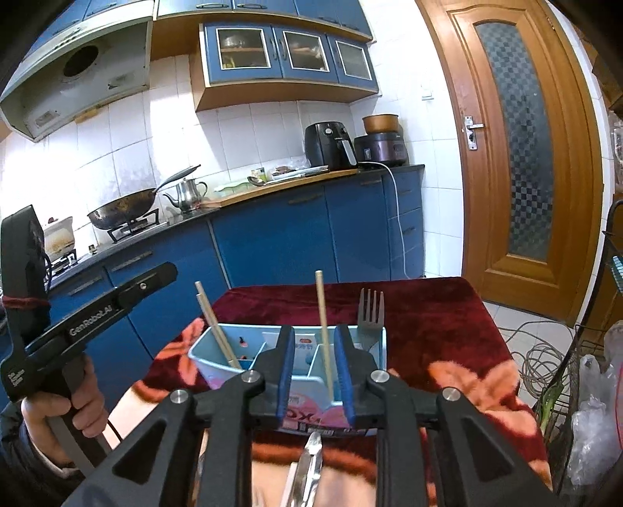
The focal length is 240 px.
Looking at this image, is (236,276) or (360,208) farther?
(360,208)

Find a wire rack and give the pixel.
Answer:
(576, 371)

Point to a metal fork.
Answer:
[371,310]

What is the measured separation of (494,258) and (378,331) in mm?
1264

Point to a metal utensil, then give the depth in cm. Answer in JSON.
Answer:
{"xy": [308, 468], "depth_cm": 17.2}

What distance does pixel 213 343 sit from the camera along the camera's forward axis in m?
0.25

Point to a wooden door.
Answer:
(518, 148)

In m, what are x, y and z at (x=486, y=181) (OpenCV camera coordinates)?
(0.881, -0.451, 0.906)

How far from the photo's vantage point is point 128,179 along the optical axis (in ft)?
2.78

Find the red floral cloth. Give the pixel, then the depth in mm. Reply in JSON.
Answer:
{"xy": [428, 320], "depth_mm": 342}

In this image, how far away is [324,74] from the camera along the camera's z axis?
3.148ft

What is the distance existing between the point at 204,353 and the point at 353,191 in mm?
941

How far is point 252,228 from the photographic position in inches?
31.12

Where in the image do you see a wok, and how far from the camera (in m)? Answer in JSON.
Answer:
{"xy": [121, 213], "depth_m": 0.626}

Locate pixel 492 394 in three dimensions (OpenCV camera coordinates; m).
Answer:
(0.215, 0.147, 0.195)

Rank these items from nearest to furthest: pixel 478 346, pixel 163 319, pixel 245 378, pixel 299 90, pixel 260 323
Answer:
pixel 245 378, pixel 478 346, pixel 260 323, pixel 163 319, pixel 299 90

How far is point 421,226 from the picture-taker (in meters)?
1.41

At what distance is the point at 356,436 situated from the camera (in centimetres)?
20.3

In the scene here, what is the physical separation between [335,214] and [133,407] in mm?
937

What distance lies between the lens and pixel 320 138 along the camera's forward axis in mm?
1073

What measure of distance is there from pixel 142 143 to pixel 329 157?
96.8 centimetres

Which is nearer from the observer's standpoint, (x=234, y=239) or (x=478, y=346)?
(x=478, y=346)

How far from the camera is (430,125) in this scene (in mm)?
1086
